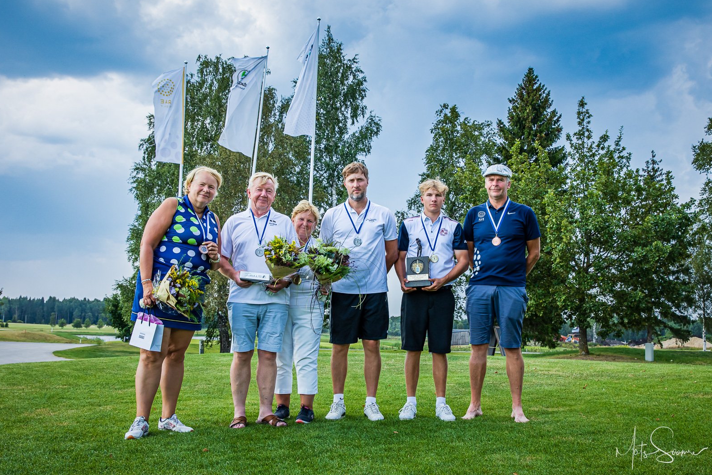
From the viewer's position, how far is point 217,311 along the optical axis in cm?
2113

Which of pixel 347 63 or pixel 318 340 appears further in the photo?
pixel 347 63

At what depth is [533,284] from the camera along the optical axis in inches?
878

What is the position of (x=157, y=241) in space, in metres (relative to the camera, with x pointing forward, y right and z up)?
(4.10, -1.59, -0.03)

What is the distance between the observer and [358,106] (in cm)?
2590

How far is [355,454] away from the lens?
136 inches

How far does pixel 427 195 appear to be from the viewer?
16.5 feet

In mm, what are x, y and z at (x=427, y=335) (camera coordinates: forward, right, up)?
(5046, 698, -960)

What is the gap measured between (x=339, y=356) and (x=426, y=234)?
145 cm

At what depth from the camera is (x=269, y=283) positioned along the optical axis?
173 inches

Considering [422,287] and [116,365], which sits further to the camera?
[116,365]

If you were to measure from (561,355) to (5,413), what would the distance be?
19.1 meters

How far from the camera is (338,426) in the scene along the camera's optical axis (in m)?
4.30

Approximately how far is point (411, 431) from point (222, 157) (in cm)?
1859

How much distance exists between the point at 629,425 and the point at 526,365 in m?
7.47

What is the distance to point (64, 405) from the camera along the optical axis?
5546 mm

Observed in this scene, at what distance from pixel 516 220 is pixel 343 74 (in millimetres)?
22368

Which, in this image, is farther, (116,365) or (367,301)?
(116,365)

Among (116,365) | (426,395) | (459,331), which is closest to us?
(426,395)

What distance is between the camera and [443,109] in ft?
102

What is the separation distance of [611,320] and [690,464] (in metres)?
20.2

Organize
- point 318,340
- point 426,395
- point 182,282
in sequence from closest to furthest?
1. point 182,282
2. point 318,340
3. point 426,395

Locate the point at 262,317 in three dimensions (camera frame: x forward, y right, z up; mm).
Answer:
(4457, -810, -692)
